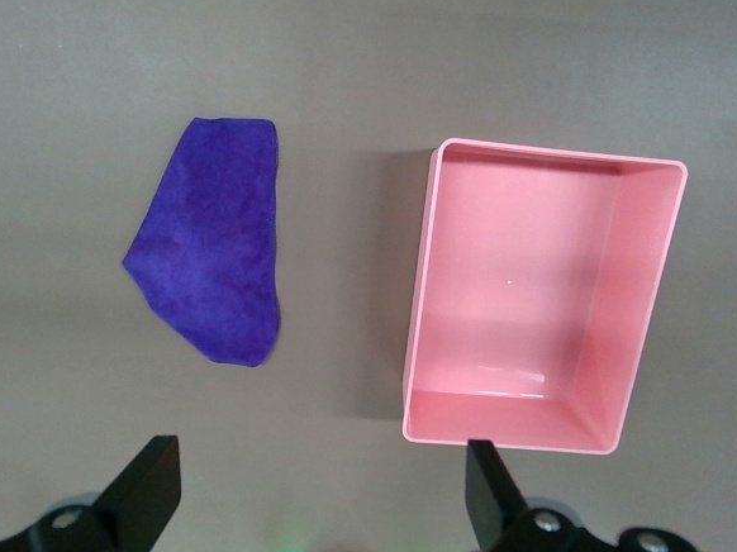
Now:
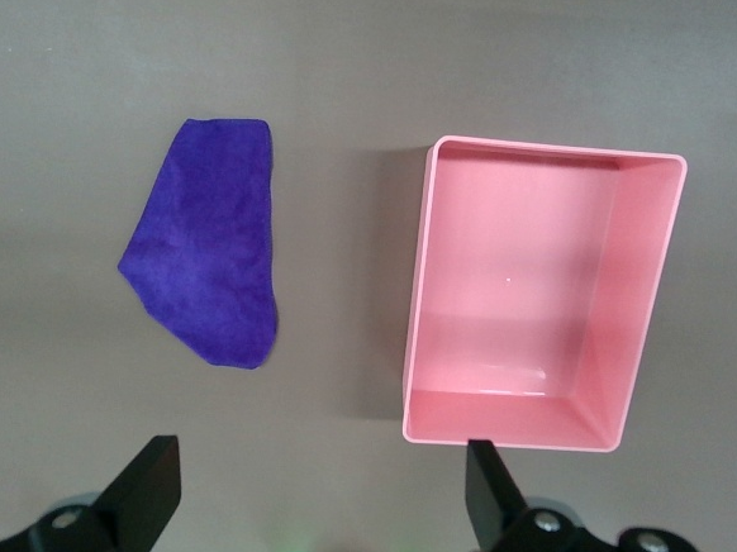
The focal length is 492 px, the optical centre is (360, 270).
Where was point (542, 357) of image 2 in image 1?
[541, 360]
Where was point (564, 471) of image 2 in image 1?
[561, 474]
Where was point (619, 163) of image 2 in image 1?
[620, 169]
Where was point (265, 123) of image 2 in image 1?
[271, 123]
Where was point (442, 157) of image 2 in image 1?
[446, 160]
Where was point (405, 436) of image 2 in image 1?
[406, 435]
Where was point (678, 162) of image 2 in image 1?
[678, 168]
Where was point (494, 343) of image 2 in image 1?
[494, 345]
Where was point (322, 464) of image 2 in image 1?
[321, 463]
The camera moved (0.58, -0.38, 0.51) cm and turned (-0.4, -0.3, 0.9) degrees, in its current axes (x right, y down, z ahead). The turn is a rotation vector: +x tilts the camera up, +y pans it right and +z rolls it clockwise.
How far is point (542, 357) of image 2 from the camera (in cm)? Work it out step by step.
Same point in image 1: (541, 360)
Lens distortion: small
With the camera's turn undone = (541, 360) rotated by (0.4, 0.3, -0.9) degrees = (545, 354)
Shift in x = 545 - 542 = 3 px, too small to triangulate
Depth ≈ 60.7 cm
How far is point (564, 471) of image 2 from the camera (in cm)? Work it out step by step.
Same point in image 1: (561, 474)
Lens distortion: small
With the camera's turn undone = (561, 474) rotated by (0.4, 0.3, -0.9) degrees = (567, 467)
Shift in y = 467 - 471 = -4 px, too small to triangulate
Depth ≈ 65.3 cm
